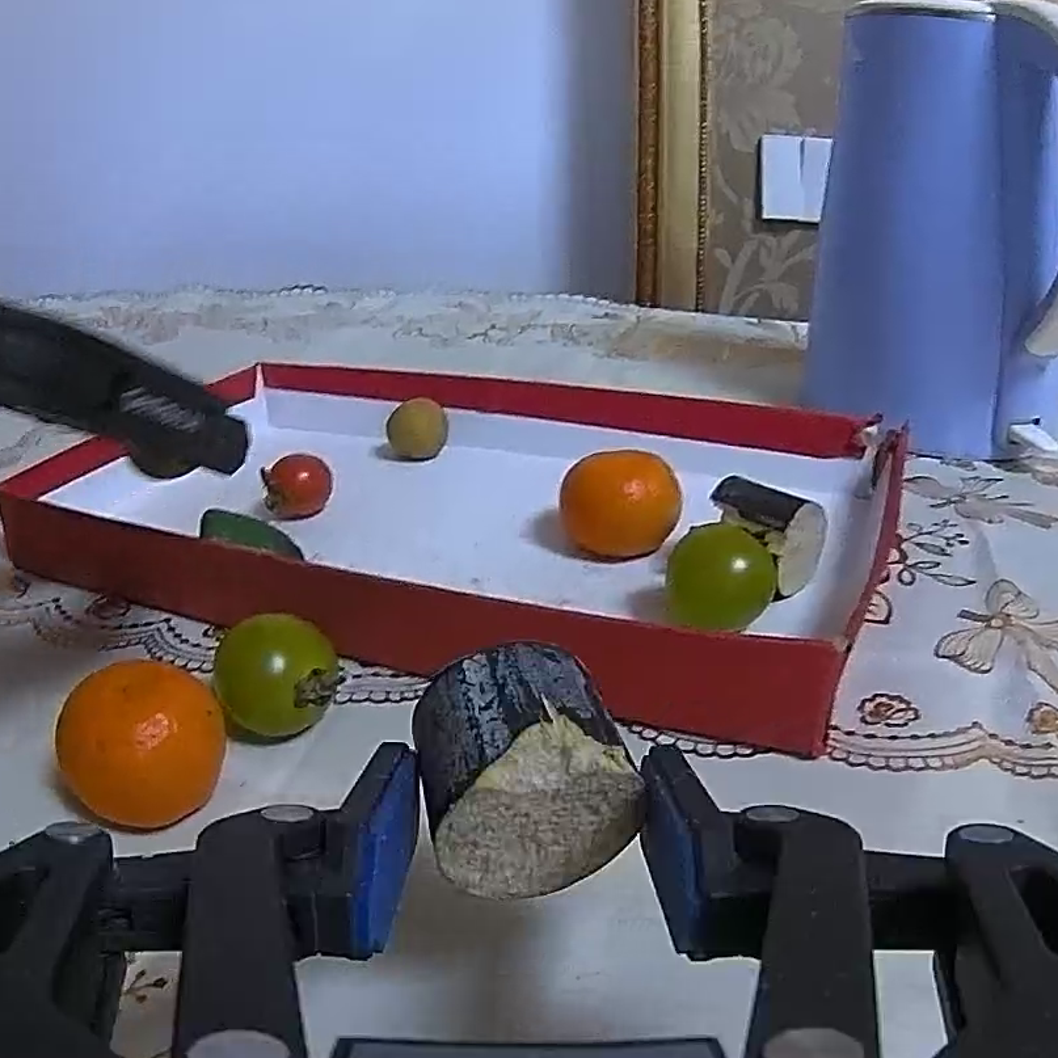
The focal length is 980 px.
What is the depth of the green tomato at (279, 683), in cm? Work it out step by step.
True span ~ 3.4 cm
Endpoints: (255, 617), (298, 735)
Span in pixels = sqrt((298 - 255)**2 + (735 - 617)**2) = 126 px
Depth = focal length * true span / span in pixels = 980 * 3.4 / 126 = 26.4 cm
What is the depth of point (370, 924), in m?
0.10
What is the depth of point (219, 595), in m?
0.31
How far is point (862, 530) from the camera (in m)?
0.37
